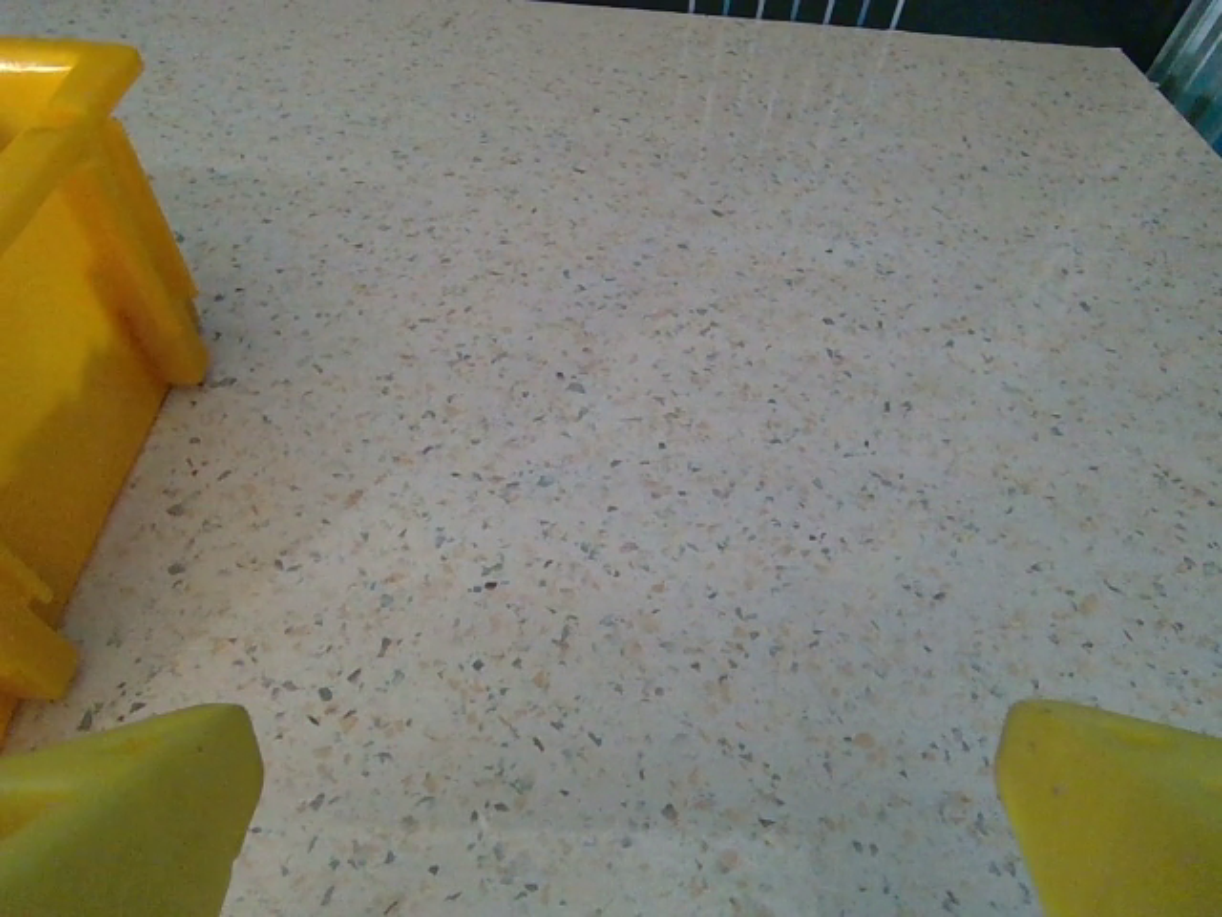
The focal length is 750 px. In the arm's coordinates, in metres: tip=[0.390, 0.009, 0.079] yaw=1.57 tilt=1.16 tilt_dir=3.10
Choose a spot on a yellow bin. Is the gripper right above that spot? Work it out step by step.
Yellow bin: pixel (100, 335)
Where the gripper would land: (593, 867)
Error right in the picture ~ -0.119 m
Error up in the picture ~ 0.100 m
Picture right, in the arm's axes = (cos(yaw), sin(yaw)) = (cos(1.57), sin(1.57)) = (0.001, 1.000)
Picture up, in the arm's axes = (-sin(yaw), cos(yaw)) = (-1.000, 0.001)
Move = error right * picture right + error up * picture up = -0.119 * (0.001, 1.000) + 0.100 * (-1.000, 0.001) = (-0.100, -0.119) m
Goal = tip + move = (0.390, 0.009) + (-0.100, -0.119) = (0.290, -0.110) m
Distance to move = sqrt((-0.100)**2 + (-0.119)**2) = 0.155 m
Lined up (within 0.02 m)? 0.155 >= 0.02, so no
